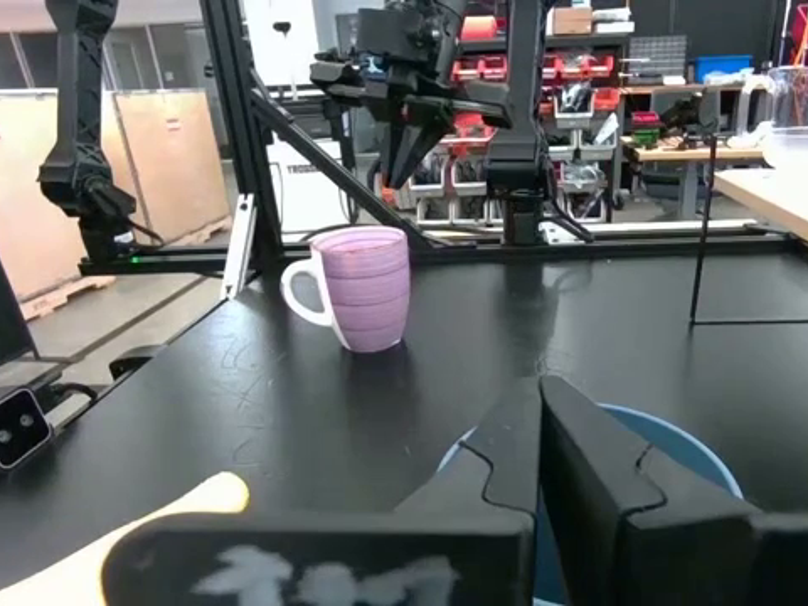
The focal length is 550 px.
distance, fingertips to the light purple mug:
39.1 cm
